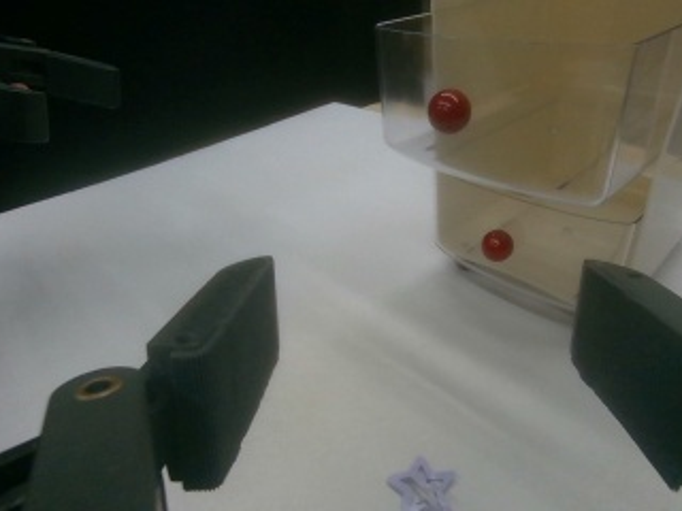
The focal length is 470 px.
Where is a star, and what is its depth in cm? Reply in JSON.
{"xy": [423, 484], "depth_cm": 20.4}
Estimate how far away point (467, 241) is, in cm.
30.1
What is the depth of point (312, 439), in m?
0.226
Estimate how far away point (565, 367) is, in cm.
25.4
